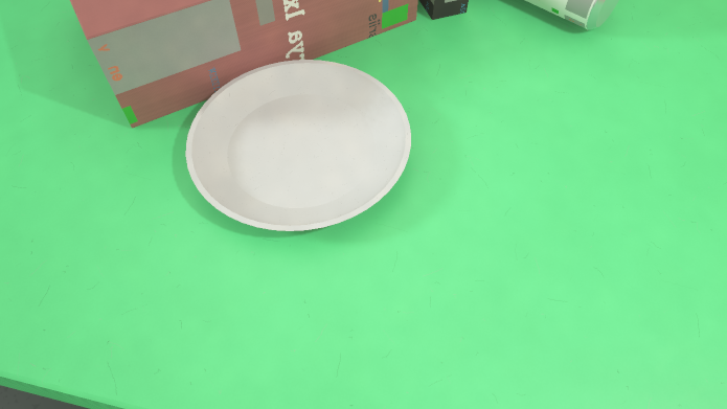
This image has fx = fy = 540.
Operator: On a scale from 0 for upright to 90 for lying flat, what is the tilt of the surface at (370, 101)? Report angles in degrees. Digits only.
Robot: 61
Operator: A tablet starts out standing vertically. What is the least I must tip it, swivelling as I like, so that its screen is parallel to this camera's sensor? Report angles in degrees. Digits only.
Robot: 57
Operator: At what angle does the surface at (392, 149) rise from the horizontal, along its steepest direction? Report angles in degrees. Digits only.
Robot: 30
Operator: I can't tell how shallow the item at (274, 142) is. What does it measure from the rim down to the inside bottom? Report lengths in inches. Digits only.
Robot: 0.4
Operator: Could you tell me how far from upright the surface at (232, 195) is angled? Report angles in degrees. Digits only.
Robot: 63
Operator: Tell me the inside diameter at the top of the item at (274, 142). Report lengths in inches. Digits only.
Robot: 4.9
